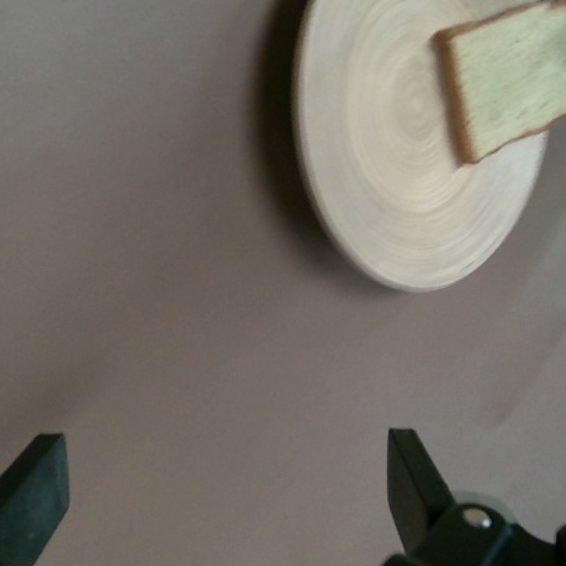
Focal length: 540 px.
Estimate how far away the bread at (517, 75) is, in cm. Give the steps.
Actual span ≈ 11.6 cm
Edges: (498, 14), (535, 133)
Apparent span = √((535 − 498)² + (133 − 14)²) = 125 px
Distance = focal length × actual span / apparent span = 540 × 11.6 / 125 = 50.1 cm
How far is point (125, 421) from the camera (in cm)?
34.4
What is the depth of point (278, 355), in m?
0.412
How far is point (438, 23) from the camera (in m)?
0.441
